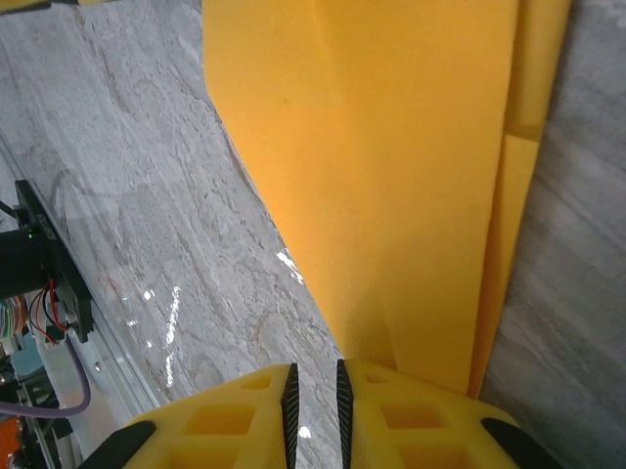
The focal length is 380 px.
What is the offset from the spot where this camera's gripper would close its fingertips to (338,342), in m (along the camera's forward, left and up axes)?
(0.006, -0.005, 0.007)

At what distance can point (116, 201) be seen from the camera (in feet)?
0.68

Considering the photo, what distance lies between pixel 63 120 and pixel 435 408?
0.28 m

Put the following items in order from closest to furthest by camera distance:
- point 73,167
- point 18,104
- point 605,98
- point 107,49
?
point 605,98, point 107,49, point 73,167, point 18,104

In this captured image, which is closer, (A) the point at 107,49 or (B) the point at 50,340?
(A) the point at 107,49

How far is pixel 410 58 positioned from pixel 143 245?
0.17 m

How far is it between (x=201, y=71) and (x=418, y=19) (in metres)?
0.08

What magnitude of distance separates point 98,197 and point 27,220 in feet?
0.82

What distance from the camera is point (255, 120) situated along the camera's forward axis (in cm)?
10.2

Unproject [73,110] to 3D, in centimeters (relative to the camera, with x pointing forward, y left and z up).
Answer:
(22.5, 14.3, 7.4)

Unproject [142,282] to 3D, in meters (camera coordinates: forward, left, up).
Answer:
(0.209, 0.095, -0.026)

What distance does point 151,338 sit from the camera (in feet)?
0.73

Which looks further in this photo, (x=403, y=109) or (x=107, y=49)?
(x=107, y=49)

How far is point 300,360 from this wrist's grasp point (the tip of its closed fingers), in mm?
24

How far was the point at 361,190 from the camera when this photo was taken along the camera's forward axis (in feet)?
0.27

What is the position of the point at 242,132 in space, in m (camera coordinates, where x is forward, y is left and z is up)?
(0.107, 0.020, 0.029)

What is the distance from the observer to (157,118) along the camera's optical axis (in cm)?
14.7

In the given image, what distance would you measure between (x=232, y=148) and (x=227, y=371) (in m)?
0.09

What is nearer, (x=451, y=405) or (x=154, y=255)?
(x=451, y=405)

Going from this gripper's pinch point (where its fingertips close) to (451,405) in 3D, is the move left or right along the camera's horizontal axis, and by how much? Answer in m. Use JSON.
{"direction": "right", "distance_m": 0.023}

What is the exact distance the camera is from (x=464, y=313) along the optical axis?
0.233 feet

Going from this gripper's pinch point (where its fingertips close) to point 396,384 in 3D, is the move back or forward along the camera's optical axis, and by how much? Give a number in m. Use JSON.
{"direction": "back", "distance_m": 0.017}

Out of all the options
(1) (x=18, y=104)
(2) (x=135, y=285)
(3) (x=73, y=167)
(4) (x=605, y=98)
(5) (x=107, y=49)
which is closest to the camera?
(4) (x=605, y=98)

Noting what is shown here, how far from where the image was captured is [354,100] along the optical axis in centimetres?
7.7

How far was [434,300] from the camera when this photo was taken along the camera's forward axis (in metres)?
0.07

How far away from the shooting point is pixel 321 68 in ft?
0.27

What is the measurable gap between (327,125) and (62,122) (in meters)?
0.24
